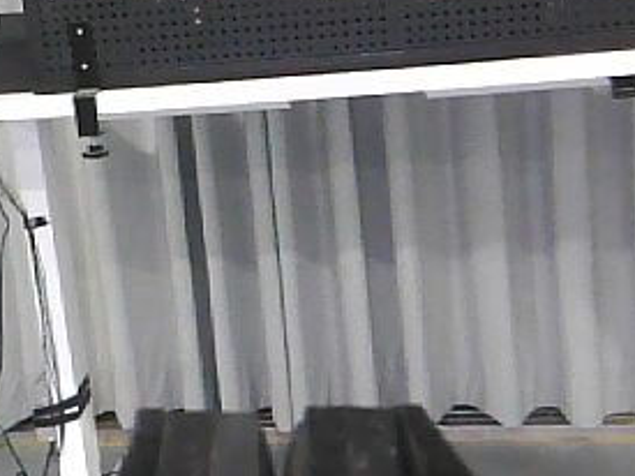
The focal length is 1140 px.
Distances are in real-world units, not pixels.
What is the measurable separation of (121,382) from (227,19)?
1.116 m

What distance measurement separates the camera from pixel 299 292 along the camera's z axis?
225.3 cm

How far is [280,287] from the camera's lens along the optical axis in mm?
2247

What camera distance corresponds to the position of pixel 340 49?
1444mm

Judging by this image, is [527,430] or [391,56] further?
[527,430]

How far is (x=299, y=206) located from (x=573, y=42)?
88.2 centimetres

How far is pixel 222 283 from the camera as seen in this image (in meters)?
2.271

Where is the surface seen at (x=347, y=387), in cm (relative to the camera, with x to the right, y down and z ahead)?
(5.8, 29.7, 231.2)

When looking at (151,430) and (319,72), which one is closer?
(151,430)

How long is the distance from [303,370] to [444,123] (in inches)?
22.23

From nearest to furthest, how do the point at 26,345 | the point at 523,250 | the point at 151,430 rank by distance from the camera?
the point at 151,430 → the point at 523,250 → the point at 26,345

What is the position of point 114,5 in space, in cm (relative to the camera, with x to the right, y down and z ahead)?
(-26.0, -29.7, 145.0)

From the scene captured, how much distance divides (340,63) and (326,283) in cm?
86.9

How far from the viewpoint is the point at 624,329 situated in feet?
7.357

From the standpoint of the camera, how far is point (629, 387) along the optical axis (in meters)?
2.280

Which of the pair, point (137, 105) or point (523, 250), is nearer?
point (137, 105)

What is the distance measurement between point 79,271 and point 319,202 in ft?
1.721

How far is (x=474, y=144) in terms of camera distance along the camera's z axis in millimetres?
2139

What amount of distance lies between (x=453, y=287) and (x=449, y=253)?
2.87 inches

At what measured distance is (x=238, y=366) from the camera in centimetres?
232.5

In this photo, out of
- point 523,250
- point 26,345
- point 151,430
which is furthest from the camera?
point 26,345

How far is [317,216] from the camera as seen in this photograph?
2214 mm

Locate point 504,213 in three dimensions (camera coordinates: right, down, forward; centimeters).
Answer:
(35.0, -4.6, 217.7)
